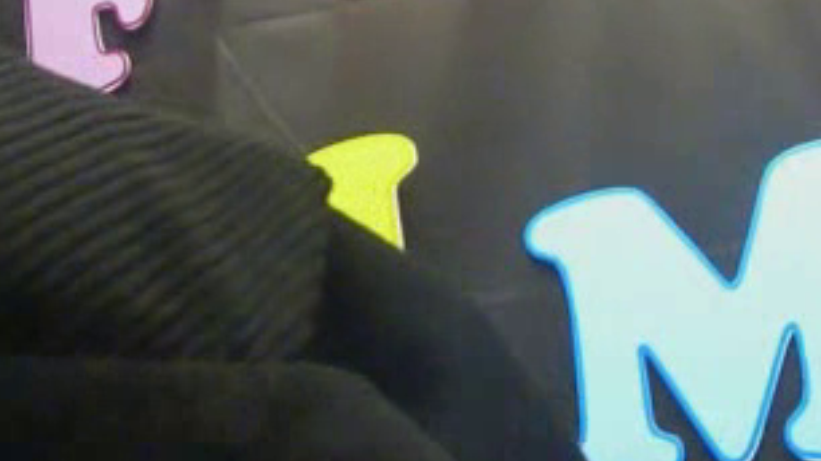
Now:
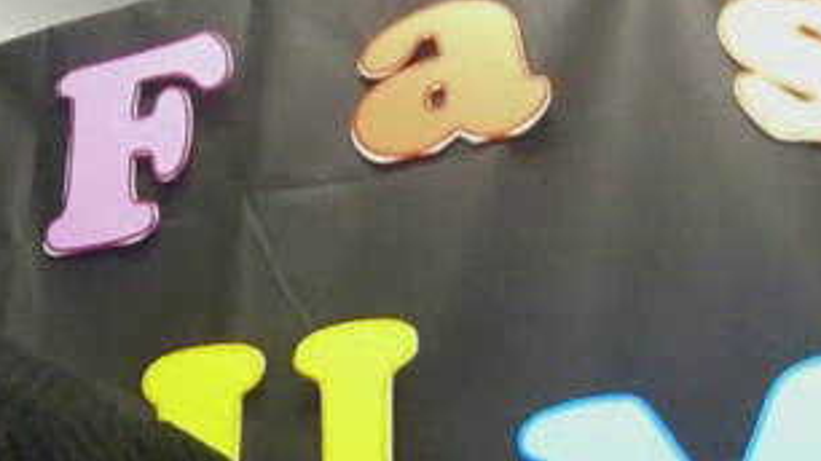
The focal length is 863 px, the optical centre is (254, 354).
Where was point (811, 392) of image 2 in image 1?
[802, 177]
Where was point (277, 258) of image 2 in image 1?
[258, 88]
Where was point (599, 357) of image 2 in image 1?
[593, 156]
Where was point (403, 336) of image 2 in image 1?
[400, 149]
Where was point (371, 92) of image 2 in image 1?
out of view
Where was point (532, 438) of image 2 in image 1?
[539, 235]
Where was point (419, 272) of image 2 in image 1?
[405, 88]
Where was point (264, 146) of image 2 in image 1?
out of view
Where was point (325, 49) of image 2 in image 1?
out of view
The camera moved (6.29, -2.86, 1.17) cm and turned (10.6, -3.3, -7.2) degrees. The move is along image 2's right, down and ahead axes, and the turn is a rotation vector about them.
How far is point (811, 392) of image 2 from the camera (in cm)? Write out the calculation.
In image 1: (802, 177)
Lens distortion: too large to triangulate
Depth by eye: about 59.3 cm
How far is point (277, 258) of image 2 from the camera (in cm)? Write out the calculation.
In image 1: (258, 88)
Lens distortion: too large to triangulate
Depth by eye: about 90.0 cm
